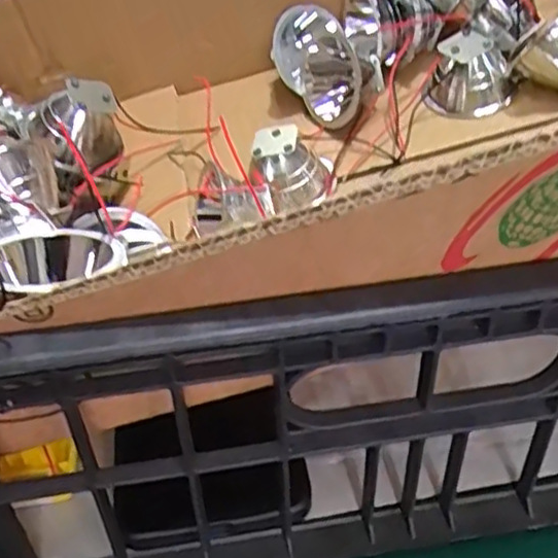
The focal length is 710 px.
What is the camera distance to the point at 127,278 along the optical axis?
0.188 metres

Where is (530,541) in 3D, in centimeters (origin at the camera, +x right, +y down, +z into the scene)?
(9.9, 10.3, 28.6)

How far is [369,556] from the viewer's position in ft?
0.931

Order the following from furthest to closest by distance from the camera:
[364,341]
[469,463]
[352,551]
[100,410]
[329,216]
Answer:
[469,463] → [352,551] → [100,410] → [364,341] → [329,216]

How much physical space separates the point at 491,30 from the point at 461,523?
219 mm

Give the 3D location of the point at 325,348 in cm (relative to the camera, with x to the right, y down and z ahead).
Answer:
(1.4, 2.1, 21.4)

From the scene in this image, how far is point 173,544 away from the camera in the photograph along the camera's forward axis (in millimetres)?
284

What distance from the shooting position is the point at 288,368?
21.7 centimetres

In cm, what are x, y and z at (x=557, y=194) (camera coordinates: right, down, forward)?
(7.5, -2.3, 19.2)

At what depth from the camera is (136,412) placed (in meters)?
0.248

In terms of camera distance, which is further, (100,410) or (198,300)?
(100,410)

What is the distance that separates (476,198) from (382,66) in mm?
173

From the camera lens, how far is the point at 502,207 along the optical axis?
0.192 metres

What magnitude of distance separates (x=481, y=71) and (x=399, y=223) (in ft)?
0.536

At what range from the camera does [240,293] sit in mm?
200

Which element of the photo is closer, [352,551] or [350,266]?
[350,266]

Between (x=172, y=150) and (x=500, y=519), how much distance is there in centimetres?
21.8

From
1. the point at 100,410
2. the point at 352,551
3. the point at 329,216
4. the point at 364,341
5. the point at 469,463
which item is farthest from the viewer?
the point at 469,463

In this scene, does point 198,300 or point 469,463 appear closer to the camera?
point 198,300

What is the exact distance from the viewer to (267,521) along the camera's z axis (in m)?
0.288

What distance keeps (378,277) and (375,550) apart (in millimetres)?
133

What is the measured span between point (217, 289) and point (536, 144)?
9.1cm

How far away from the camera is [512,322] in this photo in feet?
0.724
